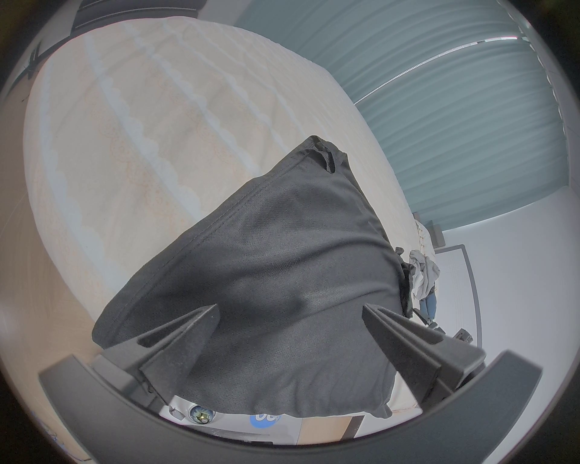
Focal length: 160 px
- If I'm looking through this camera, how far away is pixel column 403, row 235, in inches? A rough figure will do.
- Approx. 23 inches
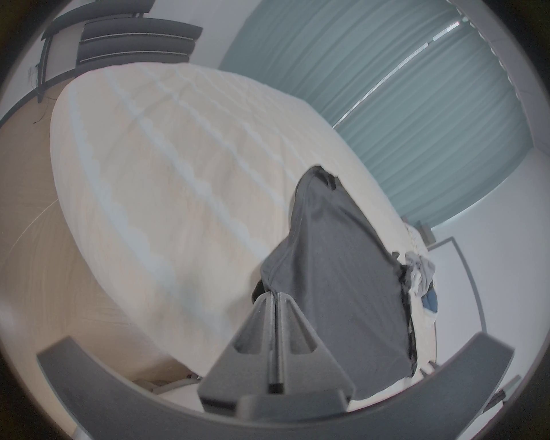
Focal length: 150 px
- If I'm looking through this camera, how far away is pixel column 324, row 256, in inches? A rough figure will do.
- Approx. 8 inches
